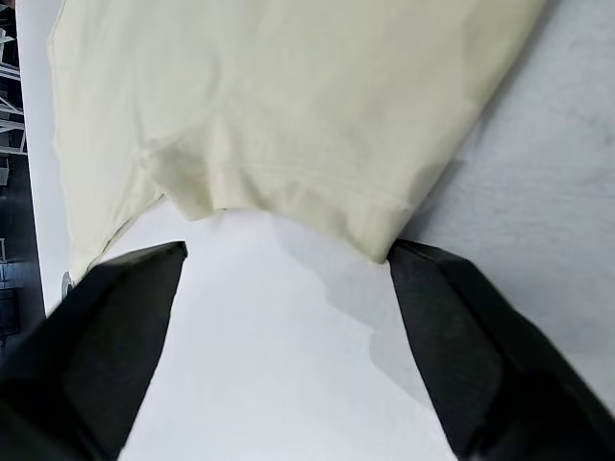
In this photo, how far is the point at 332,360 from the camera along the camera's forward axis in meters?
0.11

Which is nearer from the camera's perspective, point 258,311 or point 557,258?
point 557,258

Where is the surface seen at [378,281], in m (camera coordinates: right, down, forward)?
(0.025, 0.013, 0.100)

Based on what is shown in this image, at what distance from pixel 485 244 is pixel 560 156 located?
2.6cm

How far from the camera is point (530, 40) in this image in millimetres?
71

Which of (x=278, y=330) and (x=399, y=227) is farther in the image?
(x=278, y=330)

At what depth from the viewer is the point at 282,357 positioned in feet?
0.43

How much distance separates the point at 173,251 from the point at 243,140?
66 millimetres

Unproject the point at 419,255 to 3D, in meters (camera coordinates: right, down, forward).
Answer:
(0.030, 0.003, 0.077)

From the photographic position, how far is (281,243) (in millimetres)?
127

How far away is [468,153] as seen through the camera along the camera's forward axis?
81 millimetres

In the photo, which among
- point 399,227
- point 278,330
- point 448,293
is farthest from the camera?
point 278,330

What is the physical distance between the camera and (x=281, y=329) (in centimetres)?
13.0

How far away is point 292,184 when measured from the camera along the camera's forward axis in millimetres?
115

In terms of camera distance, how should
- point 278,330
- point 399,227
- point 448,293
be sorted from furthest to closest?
point 278,330
point 399,227
point 448,293

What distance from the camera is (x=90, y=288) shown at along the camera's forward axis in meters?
0.06

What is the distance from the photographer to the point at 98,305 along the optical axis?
5.8cm

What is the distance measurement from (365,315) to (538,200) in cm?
6.0

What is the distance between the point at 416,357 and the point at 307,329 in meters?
0.05

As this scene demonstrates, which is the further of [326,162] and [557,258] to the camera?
[326,162]

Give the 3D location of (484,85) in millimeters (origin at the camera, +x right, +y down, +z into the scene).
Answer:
(47, -41, 76)

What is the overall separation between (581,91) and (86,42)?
38.8cm

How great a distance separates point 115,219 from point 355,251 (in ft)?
0.78
